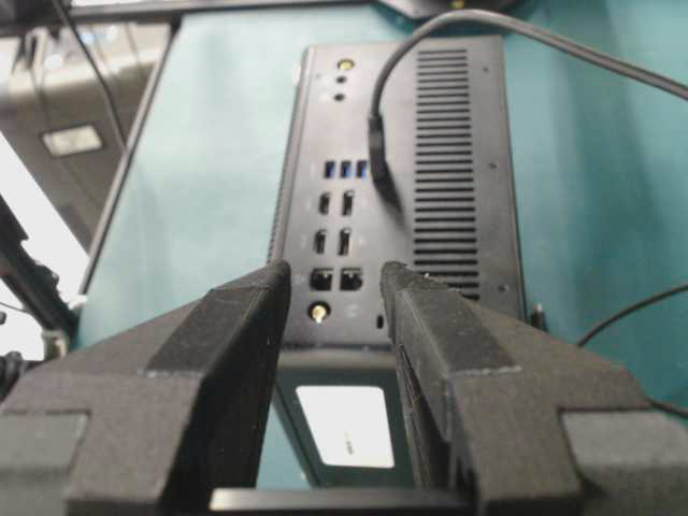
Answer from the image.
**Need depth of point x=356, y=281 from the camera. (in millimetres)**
About 319 millimetres.

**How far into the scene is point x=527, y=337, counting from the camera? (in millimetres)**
About 98 millimetres.

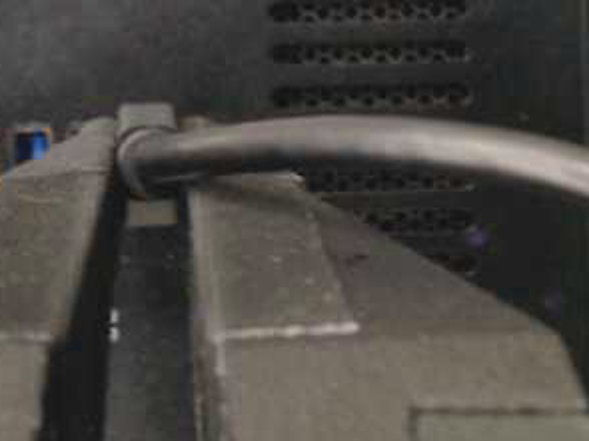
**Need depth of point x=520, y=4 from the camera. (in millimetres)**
About 190 millimetres.

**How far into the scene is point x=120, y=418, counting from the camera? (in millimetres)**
About 183 millimetres.

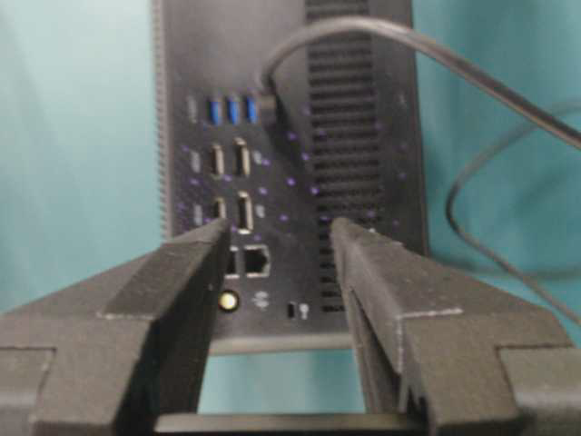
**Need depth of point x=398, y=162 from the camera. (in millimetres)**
About 258 millimetres.

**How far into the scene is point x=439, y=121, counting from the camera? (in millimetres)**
About 436 millimetres.

